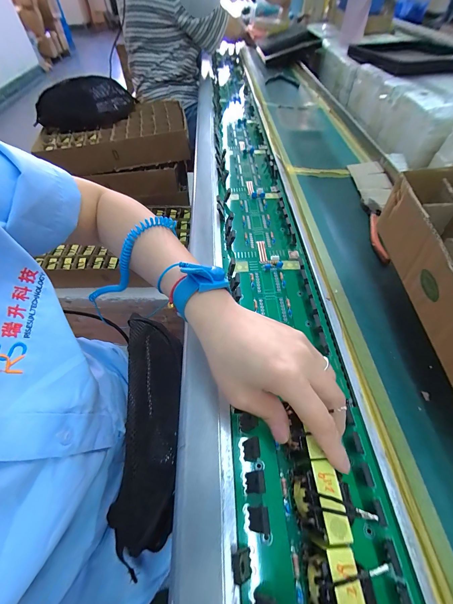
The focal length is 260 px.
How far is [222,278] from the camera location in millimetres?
222

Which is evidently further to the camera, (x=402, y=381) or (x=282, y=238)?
(x=282, y=238)

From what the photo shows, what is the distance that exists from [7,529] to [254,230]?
40.8 cm

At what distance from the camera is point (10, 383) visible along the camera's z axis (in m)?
0.179

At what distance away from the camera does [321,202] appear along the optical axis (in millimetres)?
474

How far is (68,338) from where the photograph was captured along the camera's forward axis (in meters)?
0.213

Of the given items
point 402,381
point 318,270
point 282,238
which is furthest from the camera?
point 282,238

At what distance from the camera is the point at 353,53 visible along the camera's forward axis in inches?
34.77

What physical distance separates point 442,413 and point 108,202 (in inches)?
15.62

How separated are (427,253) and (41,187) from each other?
0.347 metres

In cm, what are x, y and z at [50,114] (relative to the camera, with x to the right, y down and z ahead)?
(-48.9, -51.9, 70.9)

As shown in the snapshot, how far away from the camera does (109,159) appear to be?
0.698 metres

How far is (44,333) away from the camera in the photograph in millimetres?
204

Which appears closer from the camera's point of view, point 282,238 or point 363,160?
point 282,238

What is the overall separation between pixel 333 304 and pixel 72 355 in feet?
0.937

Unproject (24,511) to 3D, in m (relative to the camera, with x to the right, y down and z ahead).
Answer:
(-0.127, 0.132, 0.161)

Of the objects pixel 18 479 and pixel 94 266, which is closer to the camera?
pixel 18 479

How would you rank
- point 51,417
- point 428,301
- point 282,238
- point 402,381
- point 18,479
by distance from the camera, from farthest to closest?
point 282,238, point 402,381, point 428,301, point 51,417, point 18,479

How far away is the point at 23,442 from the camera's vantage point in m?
0.165

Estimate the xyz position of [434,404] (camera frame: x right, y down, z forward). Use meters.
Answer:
(0.199, 0.098, 0.245)

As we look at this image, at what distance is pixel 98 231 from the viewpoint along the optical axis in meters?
0.287

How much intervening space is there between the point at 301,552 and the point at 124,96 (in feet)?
3.529

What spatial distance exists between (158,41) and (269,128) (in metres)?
0.810
